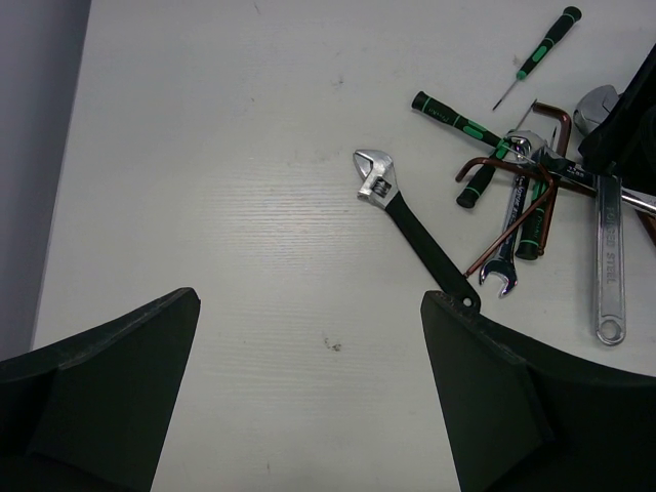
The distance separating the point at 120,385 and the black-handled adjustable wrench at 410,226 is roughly 0.314 metres.
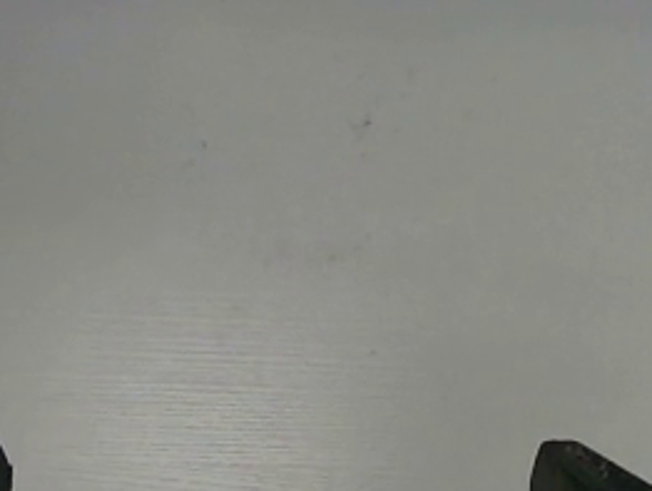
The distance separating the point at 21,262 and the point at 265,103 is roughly 0.167 metres.
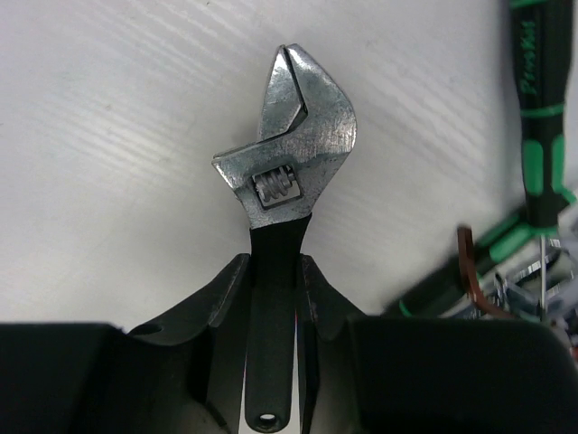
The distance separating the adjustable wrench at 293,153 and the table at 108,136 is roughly 0.071 metres.
